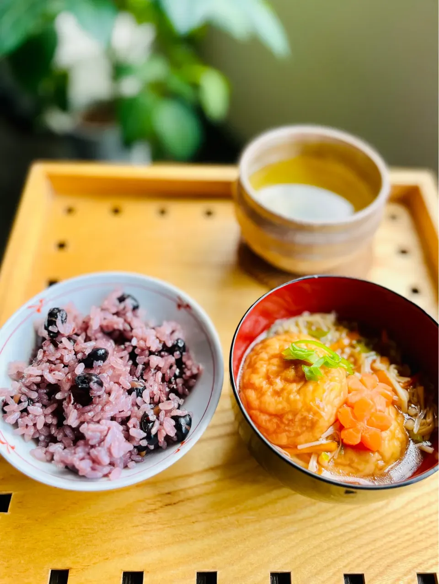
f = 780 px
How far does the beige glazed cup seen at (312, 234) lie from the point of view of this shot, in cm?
44.0
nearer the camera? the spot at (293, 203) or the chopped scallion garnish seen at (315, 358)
chopped scallion garnish seen at (315, 358)
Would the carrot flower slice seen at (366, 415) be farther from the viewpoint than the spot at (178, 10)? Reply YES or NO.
NO
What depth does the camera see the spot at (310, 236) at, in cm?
44.1
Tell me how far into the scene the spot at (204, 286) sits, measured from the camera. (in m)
0.482
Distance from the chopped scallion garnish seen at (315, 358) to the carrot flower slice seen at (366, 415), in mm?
36
